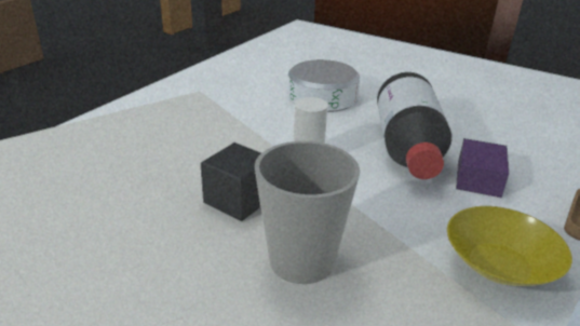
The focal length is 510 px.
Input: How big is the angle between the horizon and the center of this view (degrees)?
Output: 32
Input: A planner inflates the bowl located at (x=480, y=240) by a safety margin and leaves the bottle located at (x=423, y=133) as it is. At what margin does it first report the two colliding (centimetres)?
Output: 5.3
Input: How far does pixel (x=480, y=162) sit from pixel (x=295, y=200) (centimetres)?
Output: 22.1
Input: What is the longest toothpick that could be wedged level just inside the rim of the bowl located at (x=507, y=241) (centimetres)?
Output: 8.1
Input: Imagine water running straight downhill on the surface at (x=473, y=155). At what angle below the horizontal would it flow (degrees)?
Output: 0
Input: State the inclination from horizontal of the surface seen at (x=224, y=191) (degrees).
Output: 90
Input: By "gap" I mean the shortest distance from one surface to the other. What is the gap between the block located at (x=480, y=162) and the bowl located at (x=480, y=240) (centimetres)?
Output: 5.4
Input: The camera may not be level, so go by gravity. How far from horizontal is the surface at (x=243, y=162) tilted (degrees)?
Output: 0
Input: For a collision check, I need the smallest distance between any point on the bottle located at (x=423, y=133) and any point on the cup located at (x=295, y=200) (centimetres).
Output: 10.1
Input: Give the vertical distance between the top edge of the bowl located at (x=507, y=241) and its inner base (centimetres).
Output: 2.1
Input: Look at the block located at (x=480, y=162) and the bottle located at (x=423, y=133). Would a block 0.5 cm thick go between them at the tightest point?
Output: yes
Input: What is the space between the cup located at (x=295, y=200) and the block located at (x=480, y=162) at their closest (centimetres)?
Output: 14.4
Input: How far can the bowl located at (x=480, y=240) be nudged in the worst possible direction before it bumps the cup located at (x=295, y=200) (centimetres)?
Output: 7.5
